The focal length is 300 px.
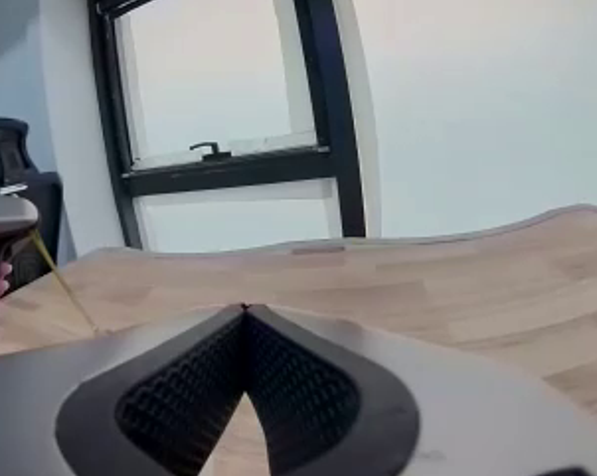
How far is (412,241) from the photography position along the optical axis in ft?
2.10

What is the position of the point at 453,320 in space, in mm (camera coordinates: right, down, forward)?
(202, 115, 391)

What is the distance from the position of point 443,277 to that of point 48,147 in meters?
1.14

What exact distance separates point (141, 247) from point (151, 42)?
0.85 m

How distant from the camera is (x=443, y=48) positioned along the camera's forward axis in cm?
78.3

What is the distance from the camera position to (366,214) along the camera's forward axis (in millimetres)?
956

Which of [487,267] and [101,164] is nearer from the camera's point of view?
[487,267]

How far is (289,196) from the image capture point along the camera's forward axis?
1.03 metres

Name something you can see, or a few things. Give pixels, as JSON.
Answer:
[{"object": "spoon", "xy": [64, 287]}]

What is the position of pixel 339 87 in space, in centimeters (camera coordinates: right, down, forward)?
(12.8, -42.6, 79.4)

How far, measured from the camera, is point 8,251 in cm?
18.9

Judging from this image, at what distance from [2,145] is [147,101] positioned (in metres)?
0.60

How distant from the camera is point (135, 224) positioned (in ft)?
3.75

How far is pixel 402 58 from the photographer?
32.11 inches

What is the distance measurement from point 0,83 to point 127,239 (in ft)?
2.71

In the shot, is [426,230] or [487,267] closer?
[487,267]

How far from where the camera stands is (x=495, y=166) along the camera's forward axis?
89.8 cm

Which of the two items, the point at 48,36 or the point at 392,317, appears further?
the point at 48,36
